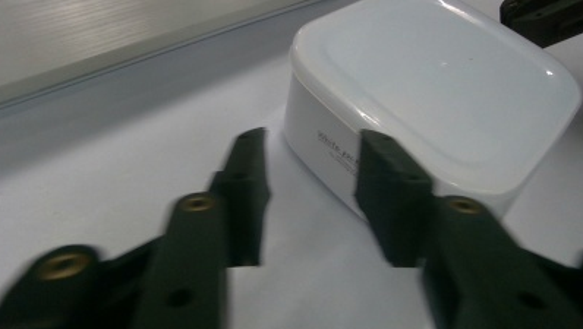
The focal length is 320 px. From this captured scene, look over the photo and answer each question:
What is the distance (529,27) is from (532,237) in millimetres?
124

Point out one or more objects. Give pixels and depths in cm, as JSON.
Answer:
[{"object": "container", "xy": [434, 91], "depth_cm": 13.7}]

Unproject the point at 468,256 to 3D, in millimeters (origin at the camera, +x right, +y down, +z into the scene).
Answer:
(34, 18, 61)

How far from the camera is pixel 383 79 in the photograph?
136 mm

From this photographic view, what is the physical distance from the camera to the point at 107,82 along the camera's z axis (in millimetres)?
193

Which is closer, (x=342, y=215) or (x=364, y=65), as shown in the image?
(x=364, y=65)

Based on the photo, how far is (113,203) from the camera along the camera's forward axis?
15.2cm

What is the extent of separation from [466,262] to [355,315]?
9.4 cm

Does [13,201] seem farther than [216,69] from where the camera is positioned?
No

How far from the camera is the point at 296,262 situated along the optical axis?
150 mm

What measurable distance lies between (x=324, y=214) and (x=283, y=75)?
10.8 centimetres

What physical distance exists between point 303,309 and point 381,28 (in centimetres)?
13.6

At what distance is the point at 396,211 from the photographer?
8.3cm

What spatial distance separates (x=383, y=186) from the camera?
89mm

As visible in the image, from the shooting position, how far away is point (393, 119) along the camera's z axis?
0.400 feet

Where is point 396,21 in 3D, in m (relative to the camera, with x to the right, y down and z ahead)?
(0.053, -0.072, 0.159)

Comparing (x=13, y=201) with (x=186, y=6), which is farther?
(x=186, y=6)

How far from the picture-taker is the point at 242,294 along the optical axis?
0.14 metres
